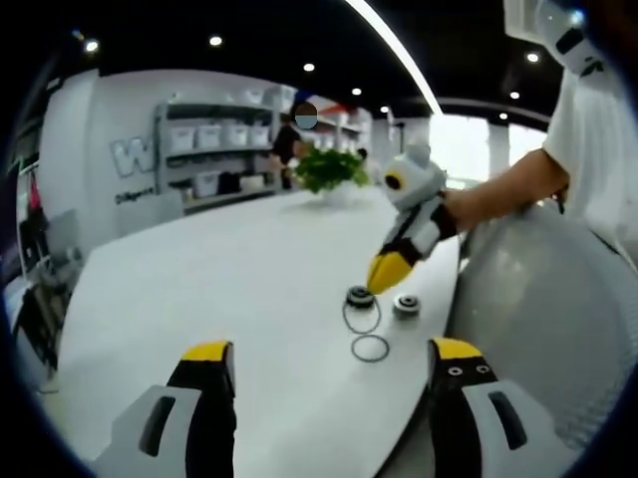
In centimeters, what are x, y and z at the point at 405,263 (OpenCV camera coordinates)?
(7.9, 1.9, 20.3)

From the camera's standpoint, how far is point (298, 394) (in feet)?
0.547

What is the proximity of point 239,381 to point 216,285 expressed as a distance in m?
0.221

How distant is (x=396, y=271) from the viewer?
0.204 m

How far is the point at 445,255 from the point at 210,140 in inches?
90.67

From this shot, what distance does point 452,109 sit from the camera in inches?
143.70

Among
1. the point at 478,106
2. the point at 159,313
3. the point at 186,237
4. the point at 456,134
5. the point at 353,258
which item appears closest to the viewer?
the point at 159,313

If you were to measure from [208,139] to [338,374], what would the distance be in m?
2.359

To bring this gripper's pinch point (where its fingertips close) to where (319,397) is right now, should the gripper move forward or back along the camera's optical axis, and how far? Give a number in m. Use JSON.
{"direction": "forward", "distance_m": 0.048}

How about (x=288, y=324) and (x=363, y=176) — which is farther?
(x=363, y=176)

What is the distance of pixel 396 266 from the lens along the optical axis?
0.668 feet

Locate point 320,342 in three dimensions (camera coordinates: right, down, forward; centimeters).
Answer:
(-0.7, 11.7, 23.7)

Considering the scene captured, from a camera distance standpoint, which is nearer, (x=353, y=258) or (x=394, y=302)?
(x=394, y=302)

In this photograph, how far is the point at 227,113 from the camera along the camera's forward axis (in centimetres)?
201.5

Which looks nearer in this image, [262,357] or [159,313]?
[262,357]

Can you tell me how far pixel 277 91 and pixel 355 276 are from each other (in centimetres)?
286.6

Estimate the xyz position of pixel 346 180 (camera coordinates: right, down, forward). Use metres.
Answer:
(0.091, -0.295, 0.946)

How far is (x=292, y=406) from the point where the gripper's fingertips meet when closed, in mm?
106

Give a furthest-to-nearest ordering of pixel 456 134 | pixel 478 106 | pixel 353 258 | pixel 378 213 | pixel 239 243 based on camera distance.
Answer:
1. pixel 456 134
2. pixel 478 106
3. pixel 378 213
4. pixel 239 243
5. pixel 353 258

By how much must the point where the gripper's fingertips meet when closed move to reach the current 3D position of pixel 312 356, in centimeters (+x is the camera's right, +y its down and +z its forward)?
(-1.9, 6.7, 10.1)

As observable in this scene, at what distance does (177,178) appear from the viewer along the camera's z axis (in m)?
2.039

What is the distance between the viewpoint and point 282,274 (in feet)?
1.300

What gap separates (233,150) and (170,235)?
1.872m

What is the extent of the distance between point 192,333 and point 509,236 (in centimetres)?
50.2

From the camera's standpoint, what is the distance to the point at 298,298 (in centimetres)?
32.5

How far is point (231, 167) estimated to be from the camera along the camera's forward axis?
2562 millimetres

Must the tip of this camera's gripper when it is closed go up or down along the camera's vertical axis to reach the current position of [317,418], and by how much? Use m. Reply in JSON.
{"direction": "down", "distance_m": 0.096}
